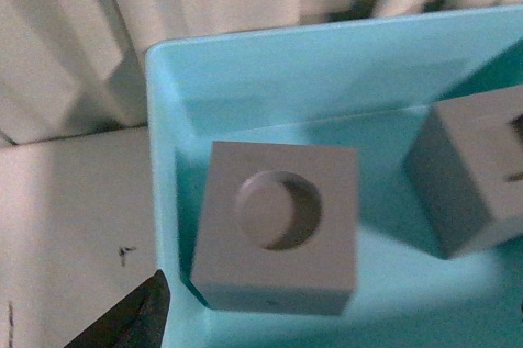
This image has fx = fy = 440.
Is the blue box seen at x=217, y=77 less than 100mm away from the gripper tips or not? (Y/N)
N.
